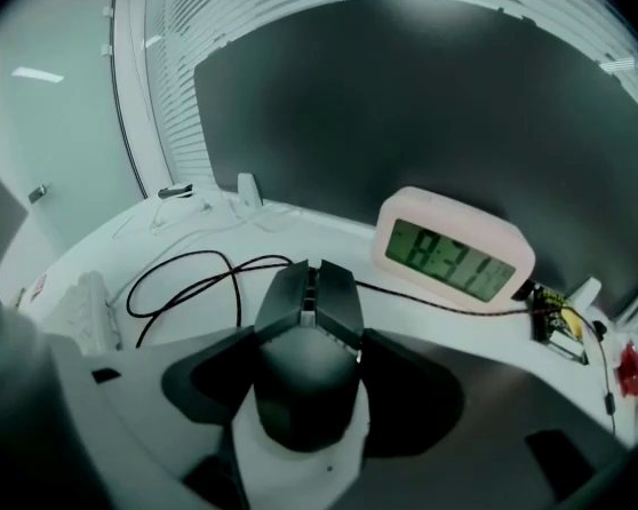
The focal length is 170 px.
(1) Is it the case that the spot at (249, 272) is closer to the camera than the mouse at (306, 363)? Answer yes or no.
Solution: no
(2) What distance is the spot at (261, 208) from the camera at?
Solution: 10.4 in
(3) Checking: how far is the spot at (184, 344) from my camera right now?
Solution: 2.7 in
